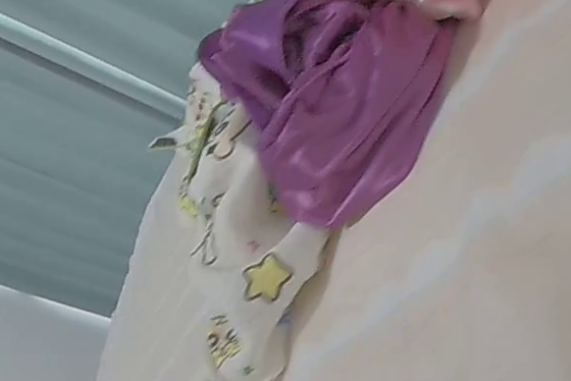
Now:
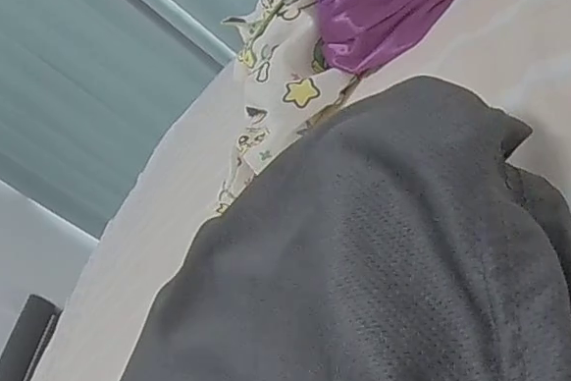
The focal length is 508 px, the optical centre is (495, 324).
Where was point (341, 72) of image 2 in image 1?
[313, 227]
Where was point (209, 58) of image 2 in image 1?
[174, 118]
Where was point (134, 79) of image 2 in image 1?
[104, 156]
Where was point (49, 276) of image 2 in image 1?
[70, 366]
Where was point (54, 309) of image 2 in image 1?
out of view
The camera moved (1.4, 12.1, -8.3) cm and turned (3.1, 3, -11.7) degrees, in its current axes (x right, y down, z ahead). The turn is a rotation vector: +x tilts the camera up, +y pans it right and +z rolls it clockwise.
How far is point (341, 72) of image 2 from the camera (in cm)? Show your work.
Same point in image 1: (313, 227)
Lens distortion: too large to triangulate
Depth by eye ≈ 32.5 cm
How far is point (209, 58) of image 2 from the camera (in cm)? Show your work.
Same point in image 1: (174, 118)
Lens distortion: too large to triangulate
Depth by eye ≈ 158.7 cm
